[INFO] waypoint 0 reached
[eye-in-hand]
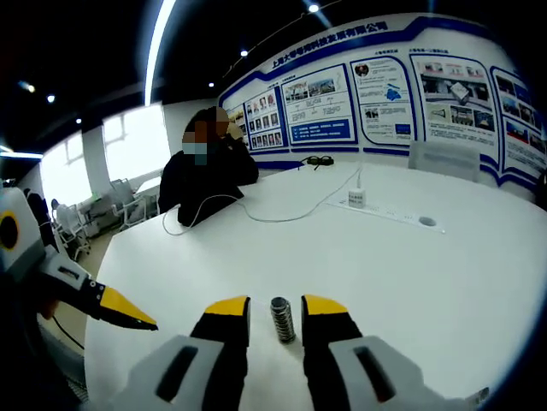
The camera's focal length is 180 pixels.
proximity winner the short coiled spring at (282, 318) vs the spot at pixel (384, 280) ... the short coiled spring at (282, 318)
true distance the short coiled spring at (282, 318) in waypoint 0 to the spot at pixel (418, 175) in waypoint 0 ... 78.8 centimetres
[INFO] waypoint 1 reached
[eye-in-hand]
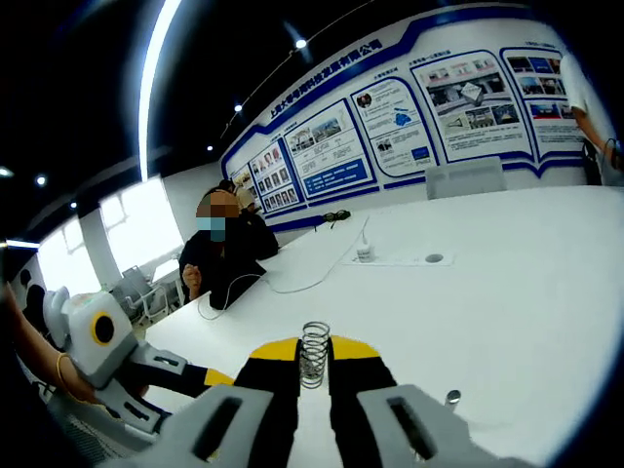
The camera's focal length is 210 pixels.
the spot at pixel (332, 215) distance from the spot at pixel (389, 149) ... 137.4 centimetres
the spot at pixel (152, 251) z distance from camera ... 341.6 centimetres
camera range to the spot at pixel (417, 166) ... 182.5 centimetres
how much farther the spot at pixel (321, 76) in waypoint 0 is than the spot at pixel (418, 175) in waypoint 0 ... 129.0 centimetres
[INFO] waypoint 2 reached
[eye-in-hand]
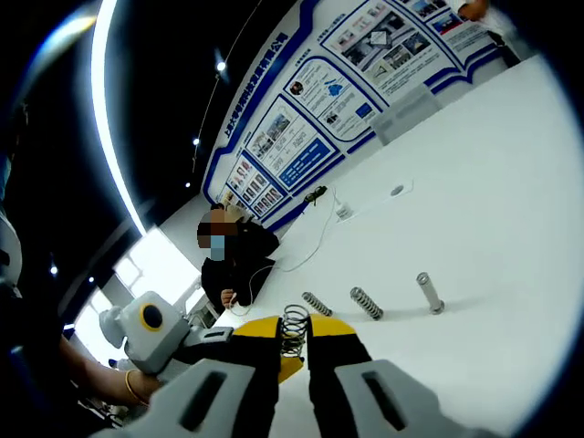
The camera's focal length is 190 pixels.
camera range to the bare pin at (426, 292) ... 13.6 centimetres
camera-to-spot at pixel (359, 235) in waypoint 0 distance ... 28.2 centimetres
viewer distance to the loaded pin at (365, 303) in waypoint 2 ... 19.7 centimetres
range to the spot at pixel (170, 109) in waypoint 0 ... 343.1 centimetres
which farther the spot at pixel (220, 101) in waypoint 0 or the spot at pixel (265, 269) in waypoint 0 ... the spot at pixel (220, 101) in waypoint 0
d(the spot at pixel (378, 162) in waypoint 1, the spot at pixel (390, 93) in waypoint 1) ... 81.6 centimetres
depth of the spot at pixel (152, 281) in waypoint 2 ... 350.2 centimetres
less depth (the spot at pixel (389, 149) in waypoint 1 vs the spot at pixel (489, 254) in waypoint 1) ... the spot at pixel (489, 254) in waypoint 1
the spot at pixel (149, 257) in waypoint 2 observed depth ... 360.6 centimetres
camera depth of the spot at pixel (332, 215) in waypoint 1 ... 111.8 centimetres
